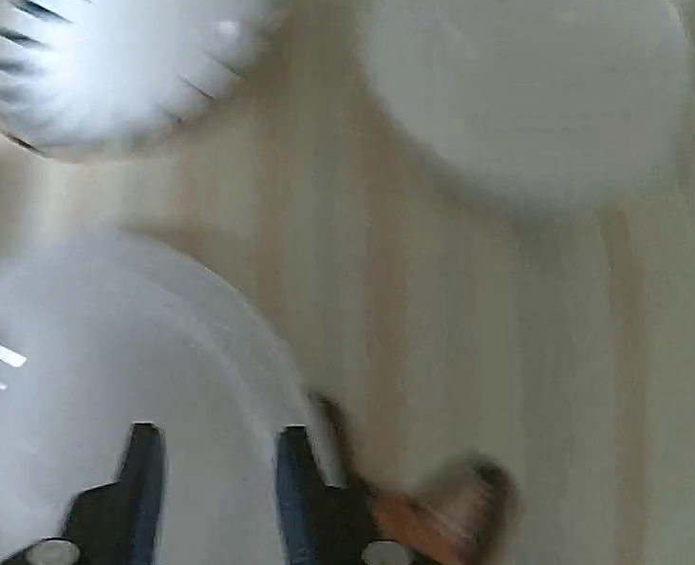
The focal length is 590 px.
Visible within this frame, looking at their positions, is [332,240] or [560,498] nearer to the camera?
[560,498]

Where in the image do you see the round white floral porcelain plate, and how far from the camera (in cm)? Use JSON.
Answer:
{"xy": [70, 423], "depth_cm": 20.4}

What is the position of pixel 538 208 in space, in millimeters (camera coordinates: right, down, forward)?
(72, -27, 210)

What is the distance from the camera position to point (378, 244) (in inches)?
8.54

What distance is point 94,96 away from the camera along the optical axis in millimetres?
259

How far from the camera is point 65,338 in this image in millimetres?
207

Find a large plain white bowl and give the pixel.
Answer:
(525,76)

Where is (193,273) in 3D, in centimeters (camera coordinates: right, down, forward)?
(-5.2, -0.3, 19.5)

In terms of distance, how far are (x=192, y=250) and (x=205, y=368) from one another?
5.5 centimetres

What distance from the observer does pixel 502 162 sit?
213 millimetres

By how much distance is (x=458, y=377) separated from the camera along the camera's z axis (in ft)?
0.66

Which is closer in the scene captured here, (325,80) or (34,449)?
(34,449)

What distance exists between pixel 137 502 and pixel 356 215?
0.15 m

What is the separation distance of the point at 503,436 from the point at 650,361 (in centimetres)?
6.1

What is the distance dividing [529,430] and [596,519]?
0.136 ft

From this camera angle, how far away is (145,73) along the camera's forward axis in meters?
0.26

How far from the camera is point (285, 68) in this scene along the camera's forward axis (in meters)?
0.24

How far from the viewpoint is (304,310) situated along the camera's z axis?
0.21m

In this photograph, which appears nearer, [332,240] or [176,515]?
[176,515]

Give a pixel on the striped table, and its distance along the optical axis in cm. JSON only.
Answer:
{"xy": [648, 408], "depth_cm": 18.6}
